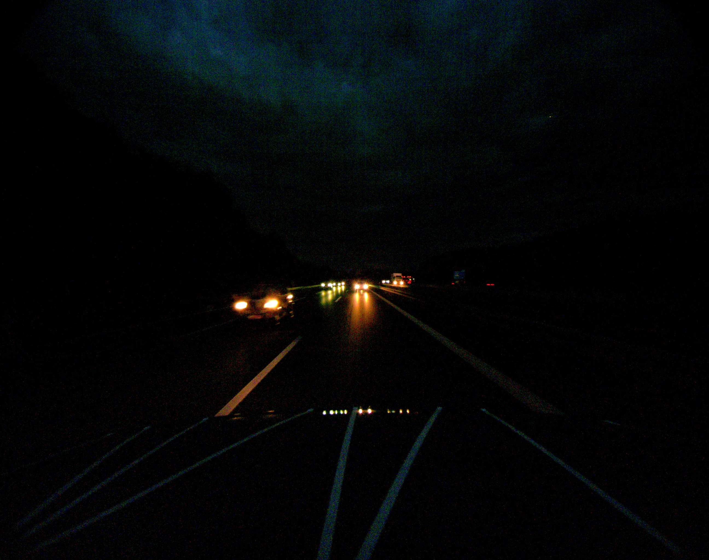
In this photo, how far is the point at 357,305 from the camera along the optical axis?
1590cm

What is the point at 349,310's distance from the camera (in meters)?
13.7

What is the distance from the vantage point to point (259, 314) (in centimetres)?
852

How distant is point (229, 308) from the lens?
1707cm

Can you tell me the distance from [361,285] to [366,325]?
30.5 meters

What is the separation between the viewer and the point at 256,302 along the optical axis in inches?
350

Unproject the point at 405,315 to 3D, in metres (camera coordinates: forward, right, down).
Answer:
(11.39, 2.28, 1.48)

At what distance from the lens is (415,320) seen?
385 inches

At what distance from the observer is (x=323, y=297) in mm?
25193

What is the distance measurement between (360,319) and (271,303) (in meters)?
3.68

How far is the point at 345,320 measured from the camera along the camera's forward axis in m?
10.4

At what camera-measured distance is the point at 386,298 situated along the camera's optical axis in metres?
21.6

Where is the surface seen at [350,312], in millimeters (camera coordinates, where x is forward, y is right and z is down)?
(12641, -258, 1528)

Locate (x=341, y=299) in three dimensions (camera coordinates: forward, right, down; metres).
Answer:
(21.23, -1.23, 1.44)
